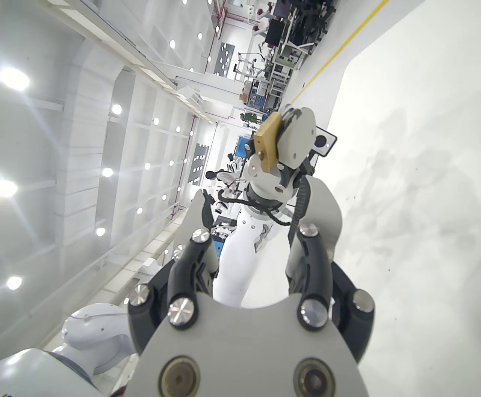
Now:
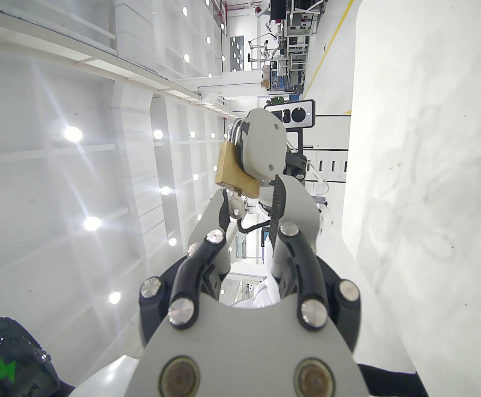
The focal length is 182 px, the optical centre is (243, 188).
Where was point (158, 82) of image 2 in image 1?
[134, 55]
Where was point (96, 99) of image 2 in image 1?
[57, 49]
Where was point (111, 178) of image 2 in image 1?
[46, 142]
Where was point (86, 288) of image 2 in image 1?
out of view
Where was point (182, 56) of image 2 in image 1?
[168, 41]
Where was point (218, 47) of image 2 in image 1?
[207, 46]
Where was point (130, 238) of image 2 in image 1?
[49, 216]
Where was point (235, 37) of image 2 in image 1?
[226, 44]
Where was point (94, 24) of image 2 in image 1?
out of view
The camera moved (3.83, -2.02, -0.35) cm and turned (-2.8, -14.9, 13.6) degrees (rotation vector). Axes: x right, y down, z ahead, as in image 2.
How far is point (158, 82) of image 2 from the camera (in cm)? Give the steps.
Same point in image 1: (134, 55)
Lens distortion: too large to triangulate
Depth ~ 343.4 cm
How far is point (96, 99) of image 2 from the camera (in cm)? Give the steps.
Same point in image 1: (57, 49)
Lens distortion: too large to triangulate
Depth ~ 281.3 cm
